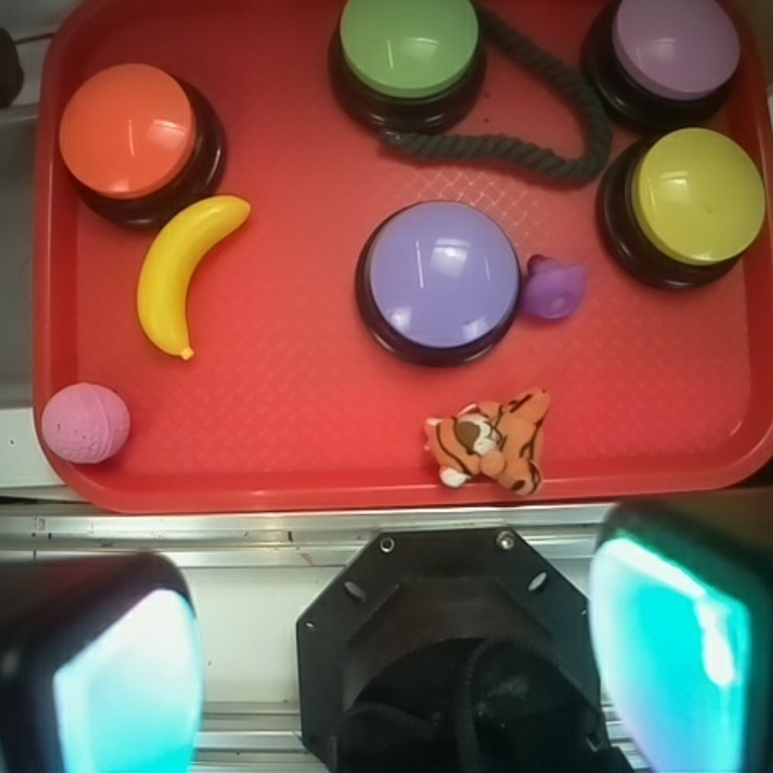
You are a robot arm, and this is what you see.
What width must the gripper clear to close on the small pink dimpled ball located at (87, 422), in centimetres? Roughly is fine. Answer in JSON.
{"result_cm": 4}
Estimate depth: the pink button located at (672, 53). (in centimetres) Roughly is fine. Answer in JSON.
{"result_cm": 26}
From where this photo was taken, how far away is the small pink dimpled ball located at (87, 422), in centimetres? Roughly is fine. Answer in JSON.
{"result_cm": 26}
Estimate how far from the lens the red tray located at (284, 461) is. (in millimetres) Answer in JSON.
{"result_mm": 288}
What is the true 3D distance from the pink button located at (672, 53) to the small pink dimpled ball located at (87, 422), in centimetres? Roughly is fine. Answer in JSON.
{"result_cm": 36}
